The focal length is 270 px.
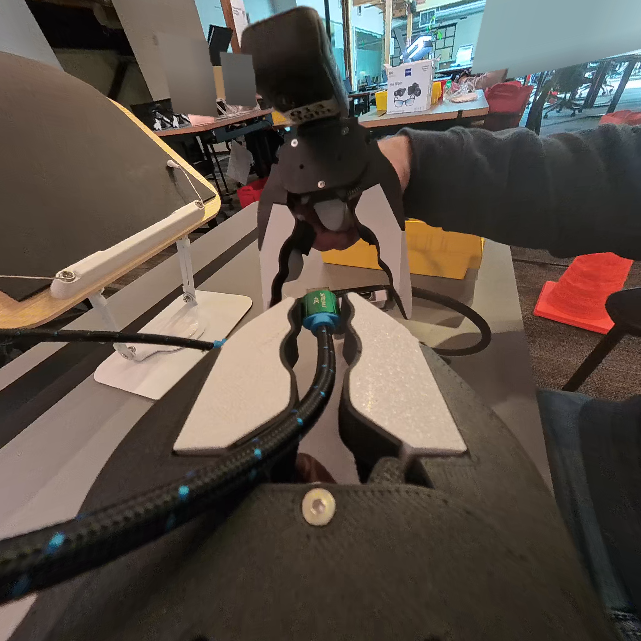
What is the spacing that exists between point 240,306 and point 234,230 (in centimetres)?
38.7

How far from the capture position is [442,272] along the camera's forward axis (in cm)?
46.4

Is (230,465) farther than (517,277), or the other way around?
(517,277)

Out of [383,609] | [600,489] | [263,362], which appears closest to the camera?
[383,609]

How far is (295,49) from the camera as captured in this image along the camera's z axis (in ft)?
0.427

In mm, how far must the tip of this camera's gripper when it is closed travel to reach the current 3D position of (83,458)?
356

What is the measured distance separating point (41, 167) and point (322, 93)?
335mm

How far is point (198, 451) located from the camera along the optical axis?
0.062m

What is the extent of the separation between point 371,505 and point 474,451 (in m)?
0.029

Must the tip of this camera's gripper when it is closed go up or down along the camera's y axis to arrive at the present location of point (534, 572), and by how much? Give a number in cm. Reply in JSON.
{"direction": "down", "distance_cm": 5.0}

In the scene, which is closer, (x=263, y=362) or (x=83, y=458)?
(x=263, y=362)

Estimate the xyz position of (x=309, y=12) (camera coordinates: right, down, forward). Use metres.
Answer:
(-0.005, -0.143, 0.125)

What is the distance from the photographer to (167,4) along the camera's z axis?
4.474 m

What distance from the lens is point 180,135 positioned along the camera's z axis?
84.57 inches

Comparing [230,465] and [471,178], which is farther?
[471,178]

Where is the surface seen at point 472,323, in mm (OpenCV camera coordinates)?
(216, 4, 382)

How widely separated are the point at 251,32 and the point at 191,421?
178mm

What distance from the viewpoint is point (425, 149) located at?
0.263 metres

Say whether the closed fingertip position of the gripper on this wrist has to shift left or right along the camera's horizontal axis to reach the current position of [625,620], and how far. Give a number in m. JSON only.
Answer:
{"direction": "right", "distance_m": 0.211}

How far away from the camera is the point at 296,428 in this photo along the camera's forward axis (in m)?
0.069

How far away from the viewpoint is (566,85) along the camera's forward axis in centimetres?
441.7

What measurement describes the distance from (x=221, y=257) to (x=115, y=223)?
0.339 m

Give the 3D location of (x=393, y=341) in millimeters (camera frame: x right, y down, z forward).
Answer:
(26, 7, 95)

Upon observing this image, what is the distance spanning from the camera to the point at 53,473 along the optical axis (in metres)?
0.297

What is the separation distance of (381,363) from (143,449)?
6.7cm

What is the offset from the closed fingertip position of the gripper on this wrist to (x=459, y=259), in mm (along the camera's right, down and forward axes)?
(224, -87, 291)

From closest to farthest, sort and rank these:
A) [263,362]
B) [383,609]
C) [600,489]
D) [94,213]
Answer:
[383,609] < [263,362] < [600,489] < [94,213]
